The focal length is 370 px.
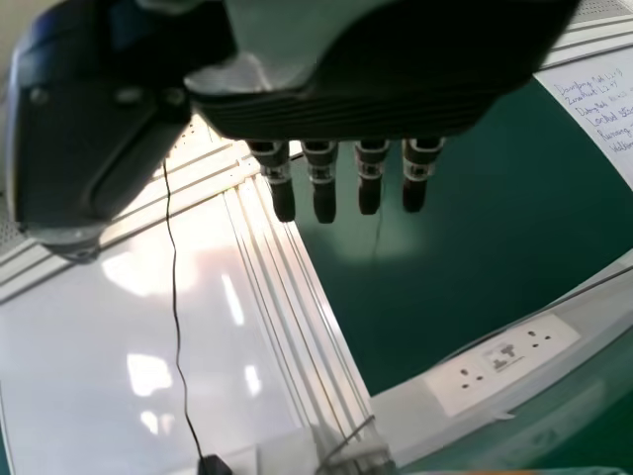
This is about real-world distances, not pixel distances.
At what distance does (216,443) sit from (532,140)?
0.795 meters

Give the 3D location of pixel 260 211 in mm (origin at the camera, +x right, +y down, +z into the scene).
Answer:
(-146, -51, 698)

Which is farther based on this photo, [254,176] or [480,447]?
[254,176]

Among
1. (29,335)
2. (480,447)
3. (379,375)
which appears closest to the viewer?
(480,447)

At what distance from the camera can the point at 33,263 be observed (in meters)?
0.703

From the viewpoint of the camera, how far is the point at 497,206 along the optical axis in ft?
2.051

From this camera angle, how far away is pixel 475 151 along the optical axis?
2.232ft

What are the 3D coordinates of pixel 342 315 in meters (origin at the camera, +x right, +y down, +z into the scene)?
(0.008, 0.125, 0.594)

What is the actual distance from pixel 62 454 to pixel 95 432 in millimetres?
106

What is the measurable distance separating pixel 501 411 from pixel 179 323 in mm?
534

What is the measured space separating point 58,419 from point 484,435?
0.747m

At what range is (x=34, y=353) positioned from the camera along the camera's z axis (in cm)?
61.8

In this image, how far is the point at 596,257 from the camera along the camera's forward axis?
1.807 ft

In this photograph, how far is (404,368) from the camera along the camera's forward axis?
0.544m

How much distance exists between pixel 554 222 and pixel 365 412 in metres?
0.451

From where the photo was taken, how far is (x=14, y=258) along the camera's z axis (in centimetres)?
72.1

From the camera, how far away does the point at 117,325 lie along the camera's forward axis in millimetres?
632

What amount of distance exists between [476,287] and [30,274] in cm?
95.0

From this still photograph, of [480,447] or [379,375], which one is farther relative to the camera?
[379,375]

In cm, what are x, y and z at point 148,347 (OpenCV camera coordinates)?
(-33.9, 19.8, 60.7)

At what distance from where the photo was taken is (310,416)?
533 millimetres

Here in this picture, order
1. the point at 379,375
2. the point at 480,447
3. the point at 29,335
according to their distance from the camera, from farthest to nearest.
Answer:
the point at 29,335 → the point at 379,375 → the point at 480,447

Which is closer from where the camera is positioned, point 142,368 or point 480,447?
point 480,447
